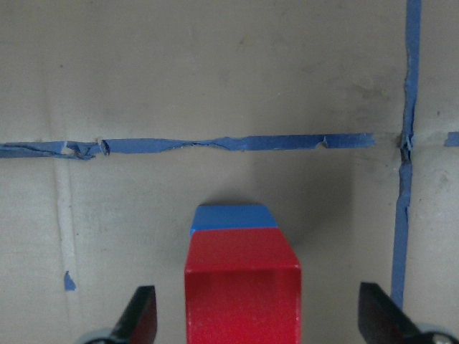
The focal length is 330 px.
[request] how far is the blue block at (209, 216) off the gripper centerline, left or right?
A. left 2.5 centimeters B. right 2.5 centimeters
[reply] A.
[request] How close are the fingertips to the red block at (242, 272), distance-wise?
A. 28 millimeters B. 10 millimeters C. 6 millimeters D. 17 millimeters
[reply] A.
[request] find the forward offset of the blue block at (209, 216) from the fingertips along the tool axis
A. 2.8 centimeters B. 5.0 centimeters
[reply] B.
